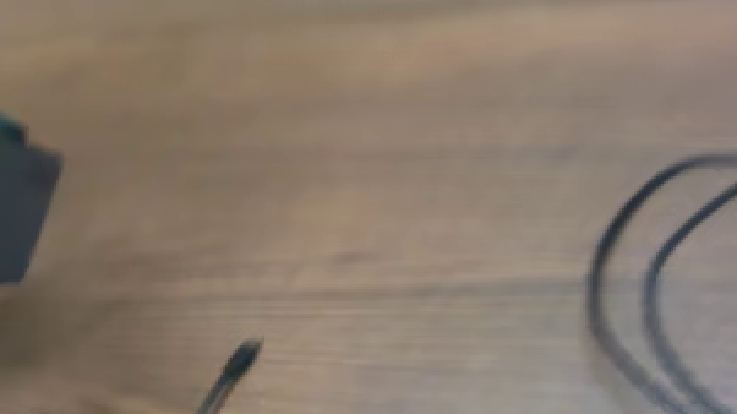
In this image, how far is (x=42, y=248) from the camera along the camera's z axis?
58.2cm

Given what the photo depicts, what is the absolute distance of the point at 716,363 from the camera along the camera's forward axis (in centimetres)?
41.6

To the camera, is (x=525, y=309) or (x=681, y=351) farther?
(x=525, y=309)

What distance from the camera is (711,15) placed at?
0.589 m

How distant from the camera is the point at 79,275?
0.553 m

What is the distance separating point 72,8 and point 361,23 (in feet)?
0.994

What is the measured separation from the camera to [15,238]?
0.385 metres

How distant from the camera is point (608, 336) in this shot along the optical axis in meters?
0.438

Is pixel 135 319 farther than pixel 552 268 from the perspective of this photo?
Yes

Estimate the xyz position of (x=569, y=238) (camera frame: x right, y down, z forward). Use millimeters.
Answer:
(115, 19, 485)

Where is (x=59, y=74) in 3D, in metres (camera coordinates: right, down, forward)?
(-0.302, -0.130, 0.745)

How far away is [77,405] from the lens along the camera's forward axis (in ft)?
1.567

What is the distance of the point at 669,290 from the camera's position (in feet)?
1.473

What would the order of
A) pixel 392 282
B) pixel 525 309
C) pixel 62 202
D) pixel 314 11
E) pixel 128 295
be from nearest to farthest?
pixel 525 309 < pixel 392 282 < pixel 128 295 < pixel 62 202 < pixel 314 11

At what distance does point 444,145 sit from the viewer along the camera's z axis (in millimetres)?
561

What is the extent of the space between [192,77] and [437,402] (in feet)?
1.271

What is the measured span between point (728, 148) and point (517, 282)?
15.4 cm

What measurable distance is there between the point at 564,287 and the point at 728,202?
106 millimetres

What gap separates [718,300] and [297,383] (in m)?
0.227

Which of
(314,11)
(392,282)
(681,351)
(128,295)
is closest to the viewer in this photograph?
(681,351)

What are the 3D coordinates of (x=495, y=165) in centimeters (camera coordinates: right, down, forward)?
(8.1, -2.7, 53.8)

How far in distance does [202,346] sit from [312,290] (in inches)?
3.04
